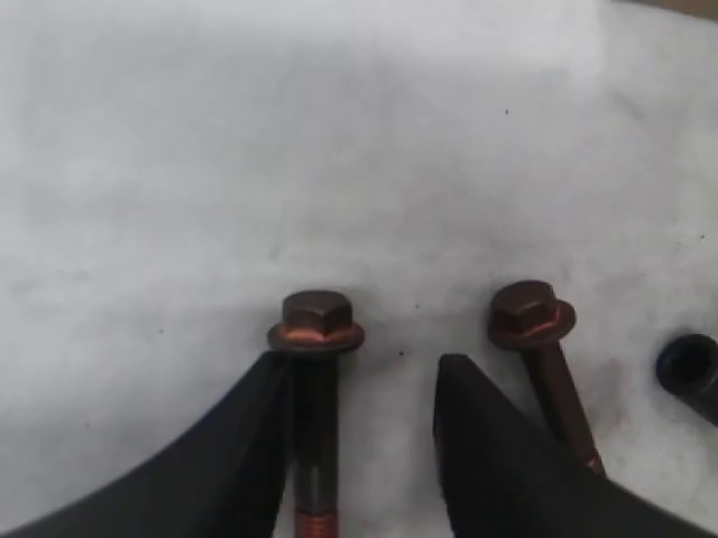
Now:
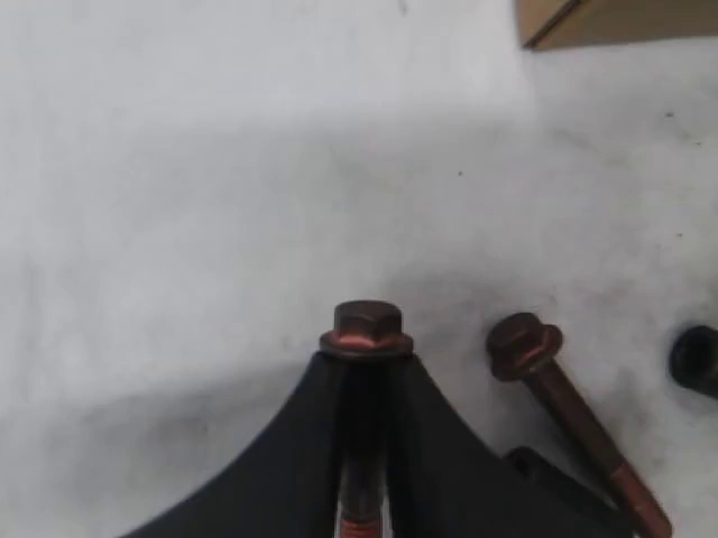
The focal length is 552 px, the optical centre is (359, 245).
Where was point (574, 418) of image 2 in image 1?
[564, 401]
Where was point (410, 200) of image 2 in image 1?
[448, 128]
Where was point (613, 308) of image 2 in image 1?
[620, 297]
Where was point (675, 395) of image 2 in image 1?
[655, 398]
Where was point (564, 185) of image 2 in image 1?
[608, 155]
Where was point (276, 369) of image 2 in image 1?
[258, 283]
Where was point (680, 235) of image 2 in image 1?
[701, 237]
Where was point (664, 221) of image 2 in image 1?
[691, 219]
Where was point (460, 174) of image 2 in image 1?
[507, 114]
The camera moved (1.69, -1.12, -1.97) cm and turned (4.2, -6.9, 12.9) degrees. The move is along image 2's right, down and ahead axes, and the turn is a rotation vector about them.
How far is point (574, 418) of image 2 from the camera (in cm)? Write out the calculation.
In image 1: (564, 401)
Lens distortion: small
Corrected for the turn = (564, 401) rotated by (-4.2, 6.9, -12.9) degrees = (686, 394)
Parallax in x = 686 − 574 = 112 px
Pixels from centre = 686 − 359 = 327 px
Depth = (focal length × move right − pixels from centre × move ahead) ÷ parallax = (552 × 1.69 − 327 × (-1.97)) ÷ 112 = (932.88 − (-644.19)) ÷ 112 = 1577.07 ÷ 112 = 14.1 cm
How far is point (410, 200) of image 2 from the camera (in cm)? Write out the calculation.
In image 1: (448, 128)
Lens distortion: small
Corrected for the turn = (448, 128) rotated by (-4.2, 6.9, -12.9) degrees = (491, 143)
Parallax in x = 491 − 410 = 81 px
Pixels from centre = 491 − 359 = 132 px
Depth = (focal length × move right − pixels from centre × move ahead) ÷ parallax = (552 × 1.69 − 132 × (-1.97)) ÷ 81 = (932.88 − (-260.04)) ÷ 81 = 1192.92 ÷ 81 = 14.7 cm
